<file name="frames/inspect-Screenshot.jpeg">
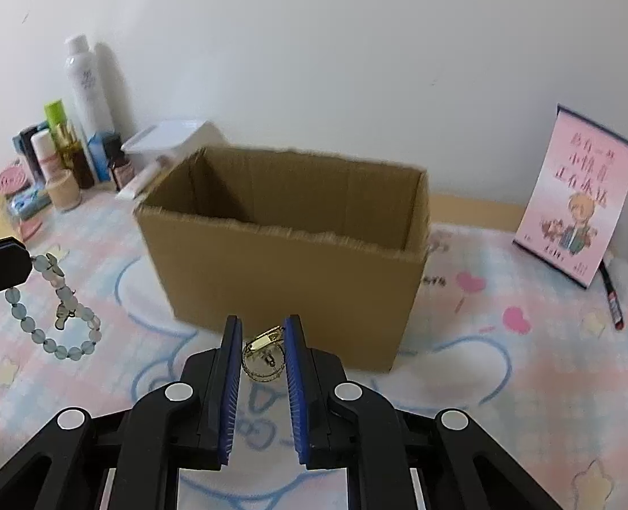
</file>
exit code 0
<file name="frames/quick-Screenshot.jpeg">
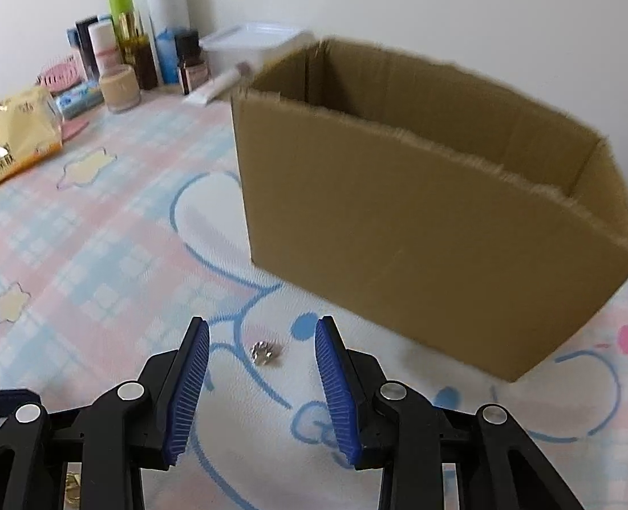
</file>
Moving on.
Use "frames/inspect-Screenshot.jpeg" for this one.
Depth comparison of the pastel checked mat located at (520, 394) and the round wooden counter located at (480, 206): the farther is the round wooden counter.
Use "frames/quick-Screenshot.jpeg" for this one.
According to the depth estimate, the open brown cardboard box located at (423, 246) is 0.14 m from the camera.
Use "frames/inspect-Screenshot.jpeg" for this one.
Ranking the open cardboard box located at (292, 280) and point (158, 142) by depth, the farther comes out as point (158, 142).
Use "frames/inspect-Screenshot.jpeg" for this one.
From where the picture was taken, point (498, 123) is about 0.37 m away.
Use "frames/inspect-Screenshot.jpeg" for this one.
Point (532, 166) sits 0.39 m from the camera.
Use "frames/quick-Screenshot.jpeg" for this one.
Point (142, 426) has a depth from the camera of 0.06 m.
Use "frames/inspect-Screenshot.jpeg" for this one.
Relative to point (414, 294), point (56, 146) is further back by 0.23 m.
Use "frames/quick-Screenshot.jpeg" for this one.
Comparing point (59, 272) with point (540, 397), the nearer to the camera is point (540, 397).
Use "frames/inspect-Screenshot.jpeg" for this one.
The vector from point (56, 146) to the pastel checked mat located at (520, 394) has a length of 0.64 m.
